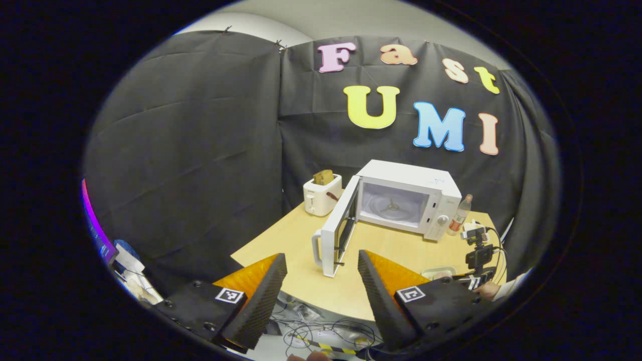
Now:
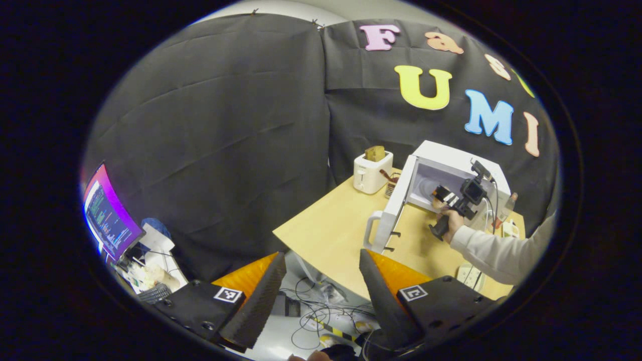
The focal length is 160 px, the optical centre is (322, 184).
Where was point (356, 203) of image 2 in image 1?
[309, 226]
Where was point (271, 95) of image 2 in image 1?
[226, 122]
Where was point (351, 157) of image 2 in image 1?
[301, 182]
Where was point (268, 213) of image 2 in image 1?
[226, 239]
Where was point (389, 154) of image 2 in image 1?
[337, 177]
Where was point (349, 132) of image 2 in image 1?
[301, 158]
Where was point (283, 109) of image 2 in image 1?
[237, 137]
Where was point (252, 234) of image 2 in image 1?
[212, 259]
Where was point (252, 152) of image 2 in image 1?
[207, 179]
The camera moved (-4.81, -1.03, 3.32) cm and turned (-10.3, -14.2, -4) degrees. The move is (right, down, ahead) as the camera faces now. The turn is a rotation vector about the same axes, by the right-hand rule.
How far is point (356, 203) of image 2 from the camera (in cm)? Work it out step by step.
Match in image 1: (309, 226)
Lens distortion: too large to triangulate
Depth: about 71.5 cm
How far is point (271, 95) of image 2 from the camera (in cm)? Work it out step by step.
Match in image 1: (226, 122)
Lens distortion: too large to triangulate
Depth: about 70.4 cm
